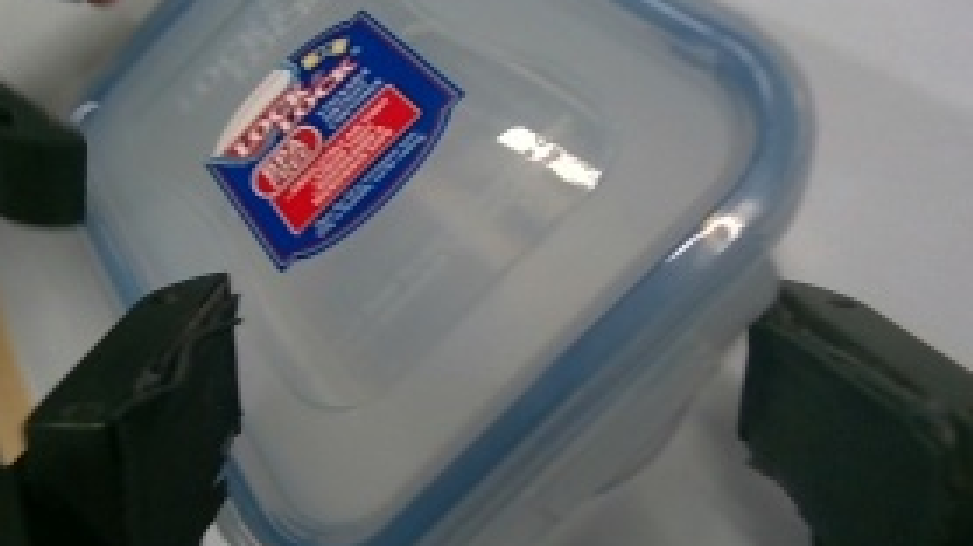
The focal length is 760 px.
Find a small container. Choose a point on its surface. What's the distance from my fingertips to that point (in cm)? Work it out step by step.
Where the fingertips would meet: pixel (485, 327), depth ≈ 11.2 cm
Small container: pixel (428, 124), depth ≈ 10.9 cm
Forward = object depth - fingertip depth = 10.9 - 11.2 = -0.3 cm
Right of the fingertips ≈ -0.8 cm
Down from the fingertips ≈ -2.9 cm
Straight-line distance = √(forward² + right² + down²) = √((-0.3)² + (-0.8)² + (-2.9)²) = 3.0 cm
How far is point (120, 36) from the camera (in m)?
0.26
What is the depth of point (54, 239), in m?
0.23
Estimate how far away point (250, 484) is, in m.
0.10
